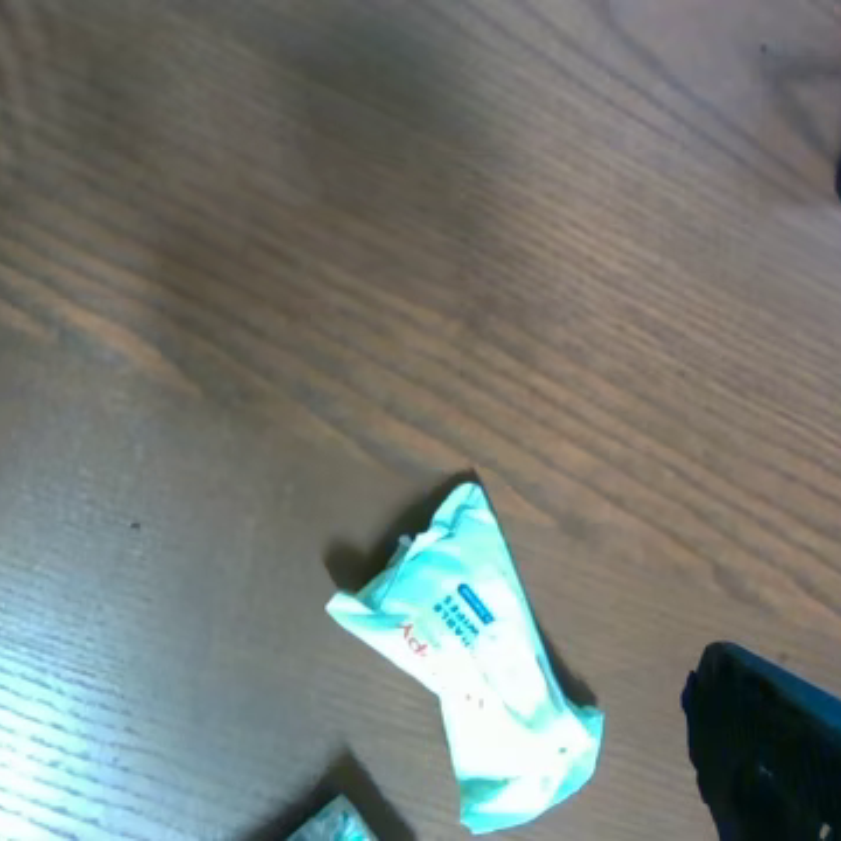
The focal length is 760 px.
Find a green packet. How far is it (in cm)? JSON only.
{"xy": [442, 617], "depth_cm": 27.6}
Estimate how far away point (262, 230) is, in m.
0.307
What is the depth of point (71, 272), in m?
0.290
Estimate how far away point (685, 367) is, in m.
0.346
